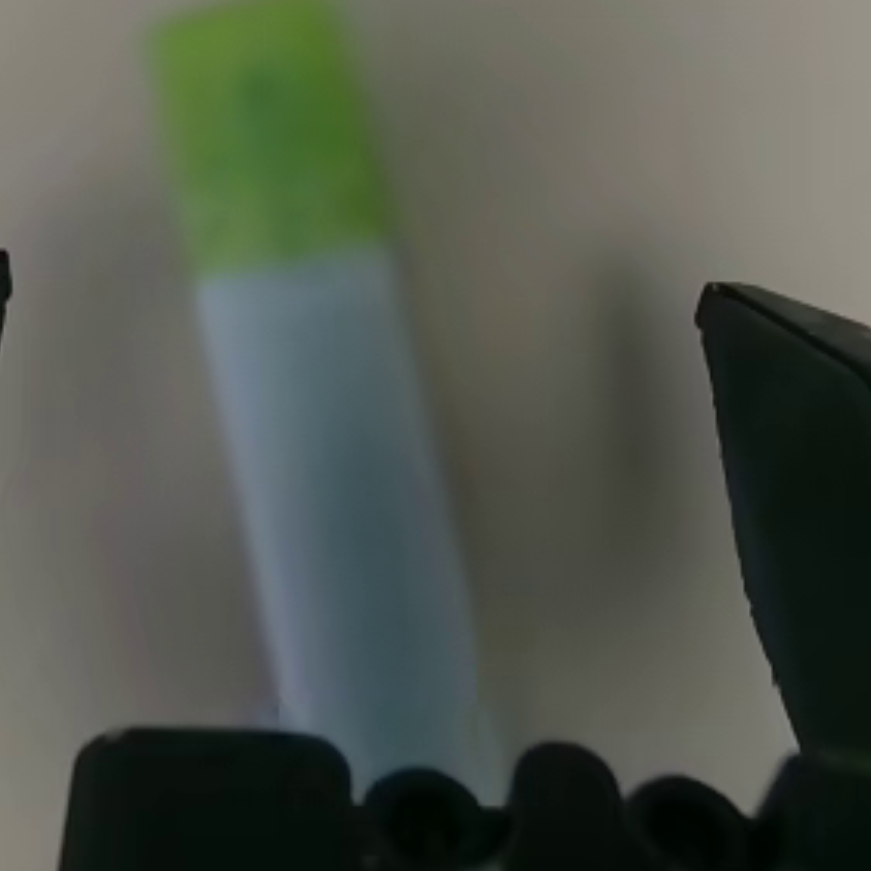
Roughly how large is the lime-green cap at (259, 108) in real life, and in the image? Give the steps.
Actual span ≈ 3.4 cm
Endpoints: (234, 2), (295, 258)
Span in the image = √((295 − 234)² + (258 − 2)²) = 263 px
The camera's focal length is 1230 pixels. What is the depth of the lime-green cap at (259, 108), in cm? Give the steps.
Depth = focal length × actual span / span in the image = 1230 × 3.4 / 263 = 15.9 cm
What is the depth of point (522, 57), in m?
0.162
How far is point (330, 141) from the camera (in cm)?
15.3
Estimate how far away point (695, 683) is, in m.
0.147
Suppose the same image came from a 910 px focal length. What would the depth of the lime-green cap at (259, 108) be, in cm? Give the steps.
Depth = focal length × actual span / span in the image = 910 × 3.4 / 263 = 11.8 cm
